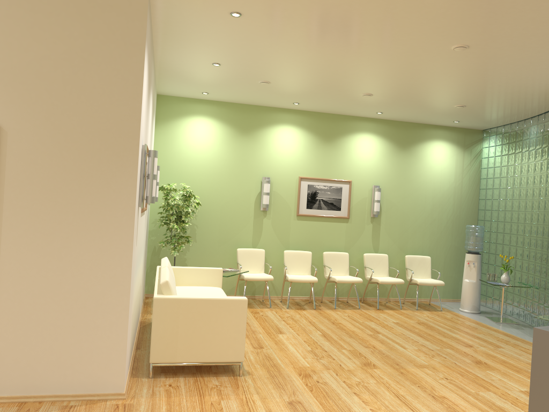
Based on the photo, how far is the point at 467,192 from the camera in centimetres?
918

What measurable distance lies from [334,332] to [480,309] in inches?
146

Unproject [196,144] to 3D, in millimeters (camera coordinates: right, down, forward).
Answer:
(-1314, -1043, 8006)

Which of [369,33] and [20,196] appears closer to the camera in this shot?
[20,196]

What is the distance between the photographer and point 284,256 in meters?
8.16

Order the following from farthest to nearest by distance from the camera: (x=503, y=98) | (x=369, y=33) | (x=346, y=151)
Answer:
(x=346, y=151), (x=503, y=98), (x=369, y=33)

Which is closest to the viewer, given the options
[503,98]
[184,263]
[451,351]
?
[451,351]

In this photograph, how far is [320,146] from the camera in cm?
850

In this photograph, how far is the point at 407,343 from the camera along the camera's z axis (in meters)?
6.02

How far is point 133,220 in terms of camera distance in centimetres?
385

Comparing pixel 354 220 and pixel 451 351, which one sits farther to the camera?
pixel 354 220

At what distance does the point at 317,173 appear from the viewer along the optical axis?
8500 millimetres

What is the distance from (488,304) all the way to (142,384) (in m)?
6.88

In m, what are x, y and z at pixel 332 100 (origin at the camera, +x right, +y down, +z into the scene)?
(0.92, -1.66, 7.51)

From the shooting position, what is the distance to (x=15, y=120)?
12.0 feet

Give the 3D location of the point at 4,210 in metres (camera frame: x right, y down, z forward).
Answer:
(-2.07, 0.03, 3.64)

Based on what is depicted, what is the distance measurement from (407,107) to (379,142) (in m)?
1.17

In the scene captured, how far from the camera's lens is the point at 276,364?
4918mm

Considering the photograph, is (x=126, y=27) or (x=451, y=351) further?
(x=451, y=351)

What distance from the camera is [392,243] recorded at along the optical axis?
8848 millimetres

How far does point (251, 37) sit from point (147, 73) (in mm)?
1195

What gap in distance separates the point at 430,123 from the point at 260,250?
398 centimetres

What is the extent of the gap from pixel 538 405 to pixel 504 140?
707cm
